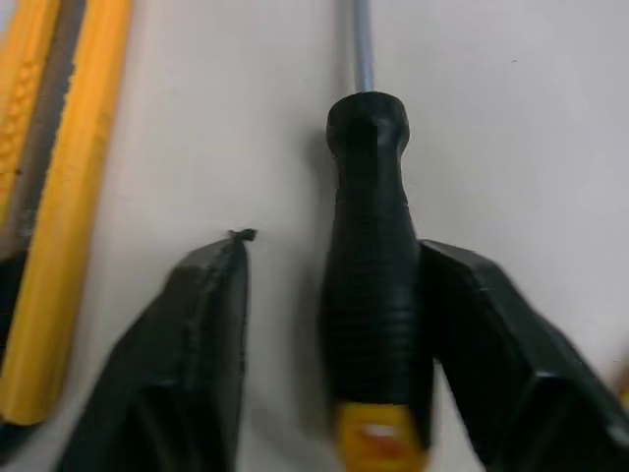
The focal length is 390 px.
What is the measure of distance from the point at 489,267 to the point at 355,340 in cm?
3.0

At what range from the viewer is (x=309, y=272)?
96 millimetres

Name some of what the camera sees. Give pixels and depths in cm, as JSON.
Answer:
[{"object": "screwdriver", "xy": [369, 197], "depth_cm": 9.3}]

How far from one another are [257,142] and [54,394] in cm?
8.1

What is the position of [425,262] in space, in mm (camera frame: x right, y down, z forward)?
(25, 6, 88)

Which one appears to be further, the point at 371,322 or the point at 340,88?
the point at 340,88

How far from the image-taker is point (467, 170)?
104 mm

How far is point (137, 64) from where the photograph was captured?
0.116 meters

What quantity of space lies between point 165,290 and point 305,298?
0.034 metres

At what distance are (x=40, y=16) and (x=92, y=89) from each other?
0.107ft

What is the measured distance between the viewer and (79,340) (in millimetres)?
95

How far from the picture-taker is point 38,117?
10.9 centimetres

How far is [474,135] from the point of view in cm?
10.8

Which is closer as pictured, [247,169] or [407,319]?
[407,319]

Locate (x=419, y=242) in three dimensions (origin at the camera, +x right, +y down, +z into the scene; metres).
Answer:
(0.025, 0.002, 0.093)

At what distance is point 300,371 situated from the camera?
0.293 ft

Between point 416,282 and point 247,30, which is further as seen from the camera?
point 247,30

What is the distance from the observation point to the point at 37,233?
0.095 meters
